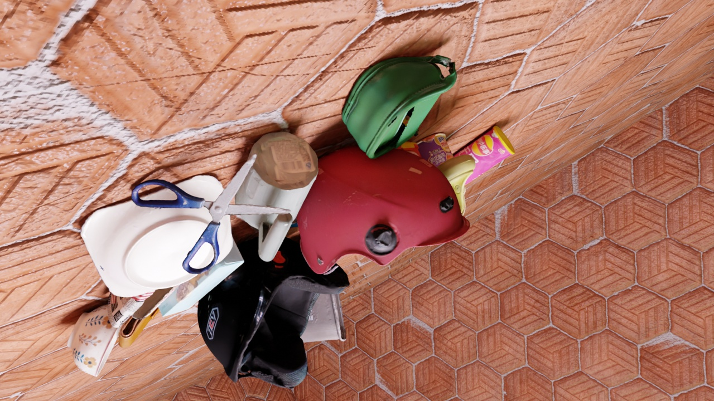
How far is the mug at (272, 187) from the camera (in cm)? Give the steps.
Edges: (311, 148), (258, 255)
Physical size across the line of sight ≈ 14.2 cm
Apparent size = √((311 − 258)² + (255 − 148)²) = 119 px
Focal length ≈ 510 px
Depth = focal length × physical size ÷ apparent size = 510 × 14.2 ÷ 119 = 60.9 cm
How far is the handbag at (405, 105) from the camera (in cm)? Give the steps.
Edges: (447, 57), (368, 157)
Physical size across the line of sight ≈ 15.4 cm
Apparent size = √((447 − 368)² + (157 − 57)²) = 127 px
Depth = focal length × physical size ÷ apparent size = 510 × 15.4 ÷ 127 = 61.8 cm
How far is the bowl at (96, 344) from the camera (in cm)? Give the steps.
Edges: (107, 305), (76, 365)
Physical size across the line of sight ≈ 10.8 cm
Apparent size = √((107 − 76)² + (365 − 305)²) = 68 px
Depth = focal length × physical size ÷ apparent size = 510 × 10.8 ÷ 68 = 81.0 cm
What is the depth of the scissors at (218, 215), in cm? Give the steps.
Edges: (186, 272), (279, 207)
Physical size across the line of sight ≈ 11.9 cm
Apparent size = √((279 − 186)² + (272 − 207)²) = 113 px
Depth = focal length × physical size ÷ apparent size = 510 × 11.9 ÷ 113 = 53.7 cm
